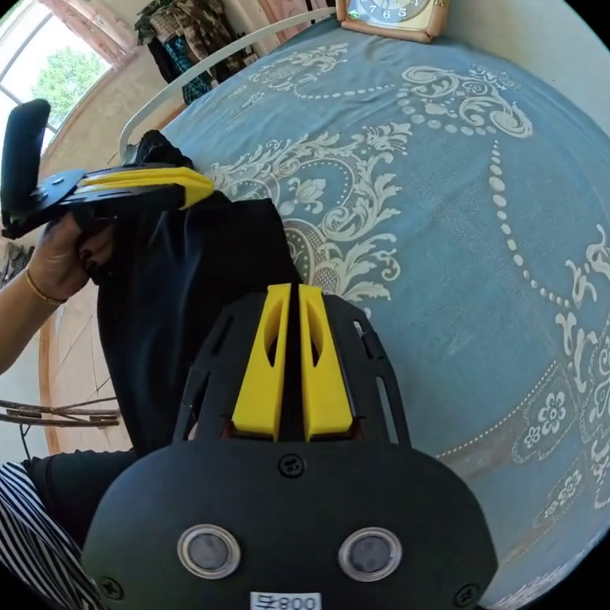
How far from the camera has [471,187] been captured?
0.552ft

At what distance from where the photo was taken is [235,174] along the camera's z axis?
27.1 cm

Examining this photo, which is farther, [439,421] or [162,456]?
[439,421]

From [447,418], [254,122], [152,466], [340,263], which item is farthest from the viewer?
[254,122]

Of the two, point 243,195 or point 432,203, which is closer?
point 432,203

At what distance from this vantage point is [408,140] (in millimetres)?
202

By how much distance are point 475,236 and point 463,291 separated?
0.179 ft

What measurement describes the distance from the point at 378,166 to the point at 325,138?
0.091 metres

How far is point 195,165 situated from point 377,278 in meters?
0.363

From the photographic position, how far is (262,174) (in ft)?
0.829

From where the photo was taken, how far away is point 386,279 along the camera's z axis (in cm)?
17.9

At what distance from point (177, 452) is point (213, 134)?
1.605 feet

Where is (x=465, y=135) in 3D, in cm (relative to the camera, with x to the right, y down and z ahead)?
(19.8, -19.9, 17.9)

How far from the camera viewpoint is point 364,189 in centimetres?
20.5

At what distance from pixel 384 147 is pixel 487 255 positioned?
162 mm

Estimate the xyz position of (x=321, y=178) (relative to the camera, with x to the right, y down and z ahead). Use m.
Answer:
(0.019, -0.140, 0.224)

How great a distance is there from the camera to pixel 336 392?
70 mm

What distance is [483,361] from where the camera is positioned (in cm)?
13.9

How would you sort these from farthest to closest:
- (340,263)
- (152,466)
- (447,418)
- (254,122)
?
(254,122), (340,263), (447,418), (152,466)

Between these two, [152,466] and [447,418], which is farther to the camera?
[447,418]

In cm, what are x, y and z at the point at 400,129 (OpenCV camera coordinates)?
(12.1, -21.3, 20.9)

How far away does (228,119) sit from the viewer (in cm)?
33.2

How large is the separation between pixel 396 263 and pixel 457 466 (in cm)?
17.6
